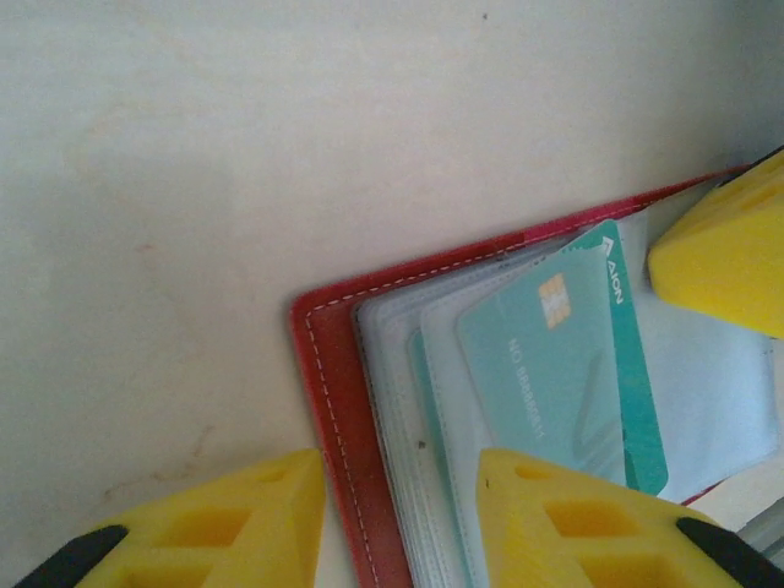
### Moving forward 6 centimetres along where it's aimed, does the hand stay short of the teal credit card at 559,368?
(A) Yes
(B) No
B

### Which way must you shift to be aligned with the teal credit card at 559,368: left or right?
(A) right
(B) left
A

